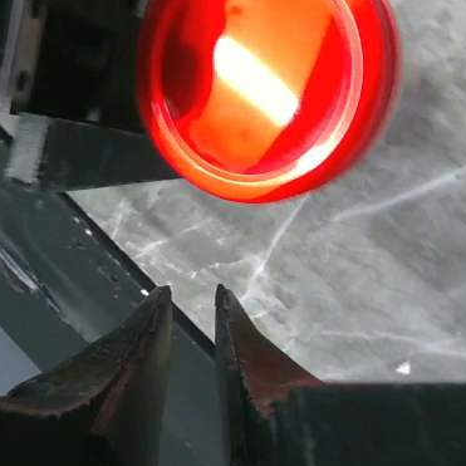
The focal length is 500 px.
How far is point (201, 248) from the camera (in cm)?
27.8
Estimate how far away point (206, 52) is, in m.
0.12
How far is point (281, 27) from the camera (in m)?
0.11
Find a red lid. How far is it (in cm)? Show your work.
Position in the image: (265, 83)
Edges: (138, 70), (396, 70)
Apparent size = 396 - 138 = 258 px
True size ≈ 6.4 cm
Depth = focal length * true size / apparent size = 500 * 6.4 / 258 = 12.4 cm
